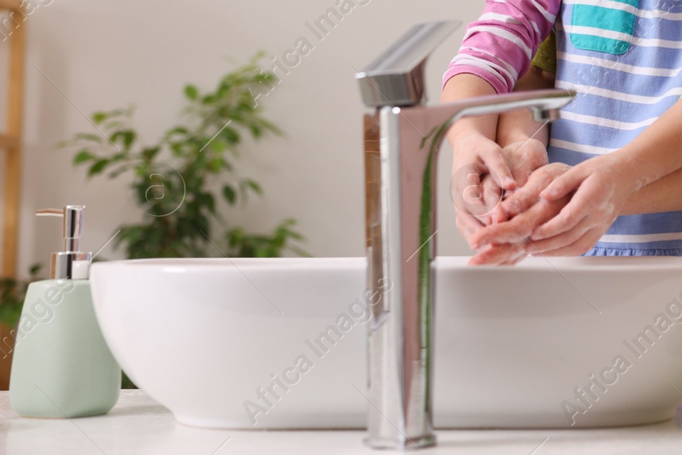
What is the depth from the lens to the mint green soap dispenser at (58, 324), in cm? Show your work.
Edge pixels: (66, 205), (64, 418)
True size parallel to the image plane ≈ 14.8 cm
Apparent size = √((66 − 64)² + (418 − 205)²) = 213 px
Focal length ≈ 2810 px
Depth = focal length × true size ÷ apparent size = 2810 × 14.8 ÷ 213 = 195.2 cm
